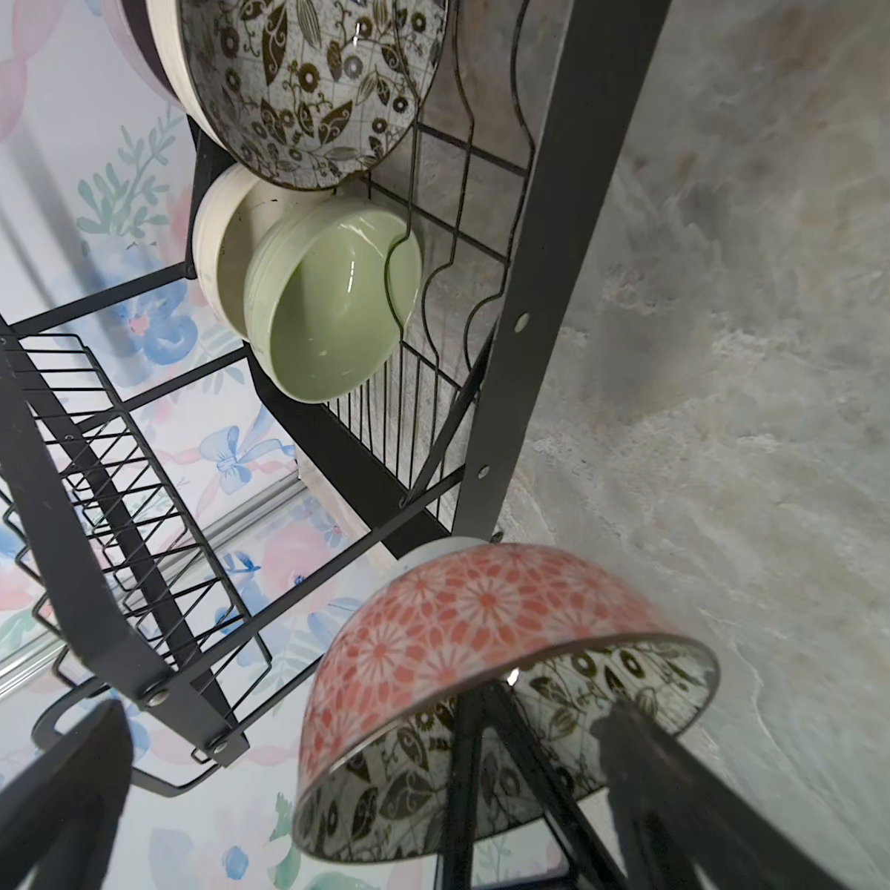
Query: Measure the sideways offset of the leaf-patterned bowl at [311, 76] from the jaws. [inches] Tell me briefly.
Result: Maybe 1.3 in to the left.
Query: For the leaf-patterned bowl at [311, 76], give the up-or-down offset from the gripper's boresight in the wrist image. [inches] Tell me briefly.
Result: Roughly 5.2 in up.
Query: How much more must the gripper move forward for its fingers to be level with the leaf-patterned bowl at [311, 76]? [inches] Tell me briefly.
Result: 9.3 in forward.
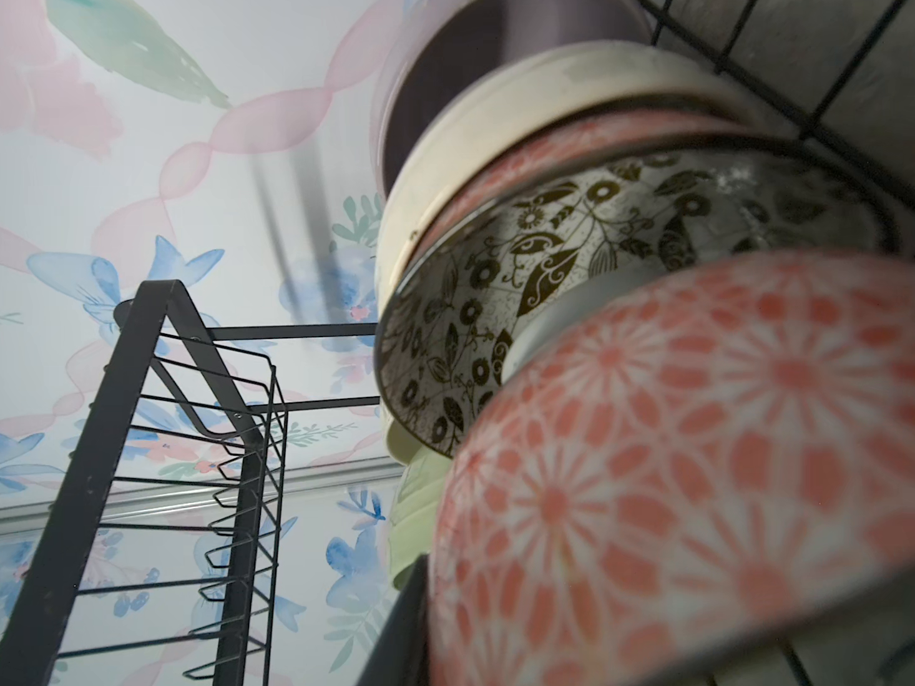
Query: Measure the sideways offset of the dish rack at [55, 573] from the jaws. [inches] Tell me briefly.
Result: Maybe 6.2 in to the left.
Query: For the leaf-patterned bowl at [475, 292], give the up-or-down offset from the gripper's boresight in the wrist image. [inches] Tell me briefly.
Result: Roughly 1.6 in up.
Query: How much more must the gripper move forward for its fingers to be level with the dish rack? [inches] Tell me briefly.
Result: 1.5 in forward.
